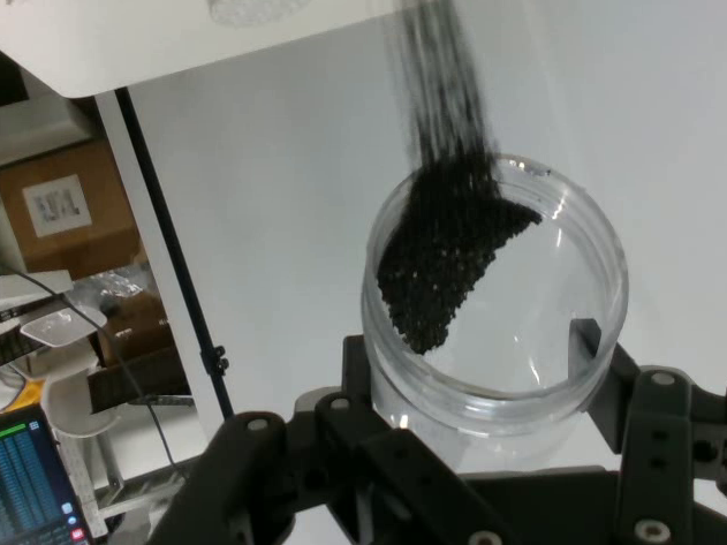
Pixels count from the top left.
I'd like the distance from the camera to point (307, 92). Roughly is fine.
1.16 m
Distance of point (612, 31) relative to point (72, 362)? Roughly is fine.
1.91 m
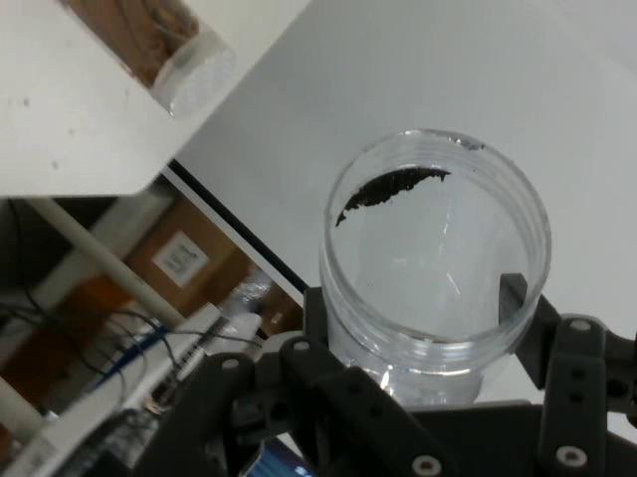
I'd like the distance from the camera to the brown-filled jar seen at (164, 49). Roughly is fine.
0.40 m
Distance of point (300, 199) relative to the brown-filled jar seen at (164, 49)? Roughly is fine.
0.83 m
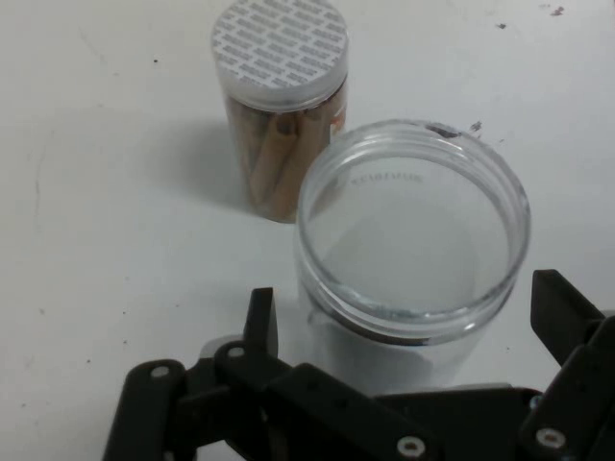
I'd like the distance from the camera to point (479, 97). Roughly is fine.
0.41 m
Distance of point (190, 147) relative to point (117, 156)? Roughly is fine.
0.05 m
